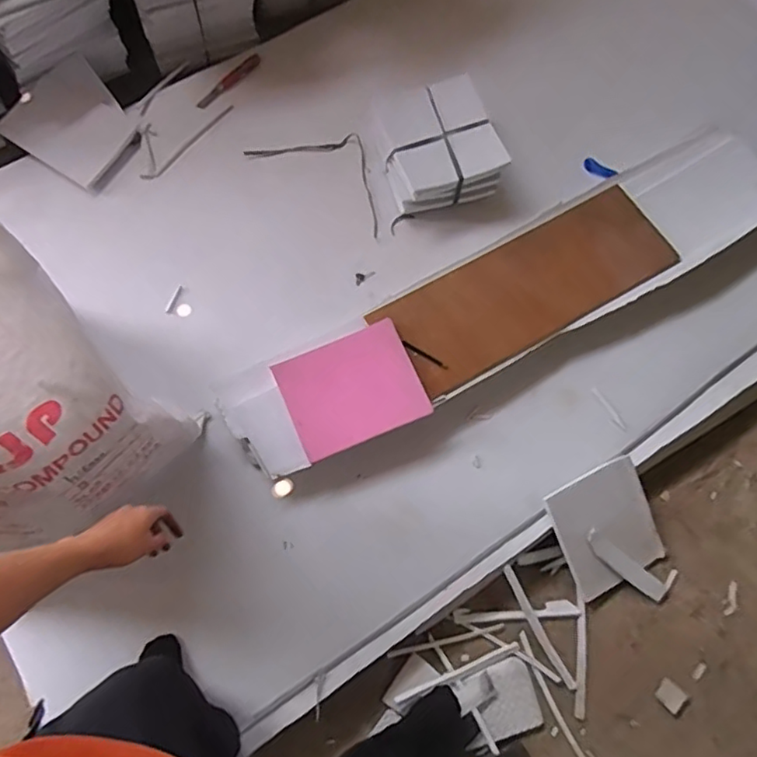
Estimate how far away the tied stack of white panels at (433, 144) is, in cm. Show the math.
Opposite edges: (383, 169), (497, 132)
Physical size across the view ~ 28.2 cm
Size in pixels = sqrt((497 - 383)**2 + (169 - 132)**2) = 120 px
Focal length ~ 600 px
Distance = focal length * physical size / size in pixels = 600 * 28.2 / 120 = 141.0 cm
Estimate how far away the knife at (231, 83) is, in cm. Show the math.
Opposite edges: (197, 107), (260, 56)
Physical size across the view ~ 20.4 cm
Size in pixels = sqrt((260 - 197)**2 + (107 - 56)**2) = 81 px
Distance = focal length * physical size / size in pixels = 600 * 20.4 / 81 = 151.1 cm
